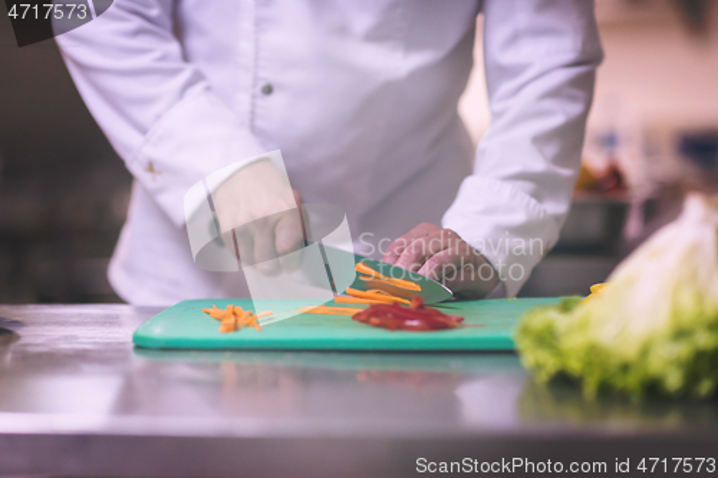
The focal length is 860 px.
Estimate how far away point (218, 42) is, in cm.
103.1
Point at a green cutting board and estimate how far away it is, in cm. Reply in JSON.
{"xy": [332, 327], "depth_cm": 76.3}
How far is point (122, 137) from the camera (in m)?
1.01
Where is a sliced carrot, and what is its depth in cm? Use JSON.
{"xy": [329, 310], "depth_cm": 82.6}
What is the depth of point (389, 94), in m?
1.03
